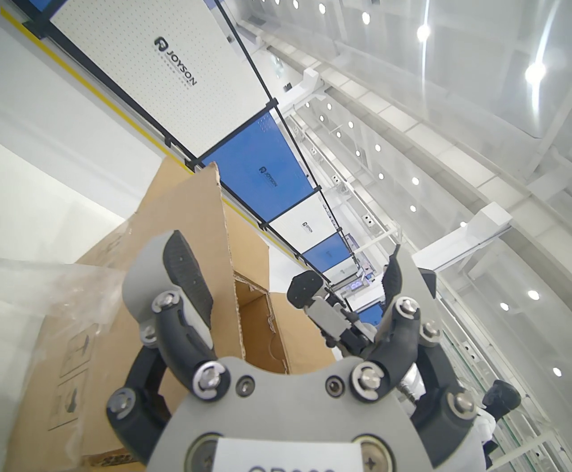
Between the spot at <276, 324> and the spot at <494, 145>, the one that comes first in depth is the spot at <276, 324>.
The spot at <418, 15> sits 6.42 metres from the camera.
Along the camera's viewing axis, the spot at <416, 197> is 9.17 metres out.
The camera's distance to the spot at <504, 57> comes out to 5.14 metres.
